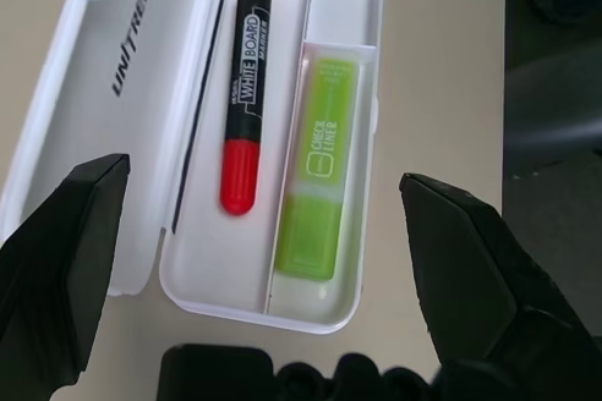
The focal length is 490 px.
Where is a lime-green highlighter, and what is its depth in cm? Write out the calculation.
Pixel: (312, 206)
Opposite edges: (291, 165), (345, 172)
Apparent span = sqrt((345 - 291)^2 + (172 - 165)^2) = 54 px
Real span ≈ 2.5 cm
Distance from the camera = focal length * real span / apparent span = 490 * 2.5 / 54 = 22.7 cm
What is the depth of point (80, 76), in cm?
16.8
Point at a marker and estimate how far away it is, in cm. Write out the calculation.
Pixel: (252, 15)
Opposite edges: (230, 96), (262, 99)
Apparent span = sqrt((262 - 230)^2 + (99 - 96)^2) = 32 px
Real span ≈ 1.5 cm
Distance from the camera = focal length * real span / apparent span = 490 * 1.5 / 32 = 23.0 cm
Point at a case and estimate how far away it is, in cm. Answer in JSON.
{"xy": [132, 83], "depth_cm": 20.3}
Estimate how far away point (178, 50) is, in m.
0.238
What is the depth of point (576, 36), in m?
1.054
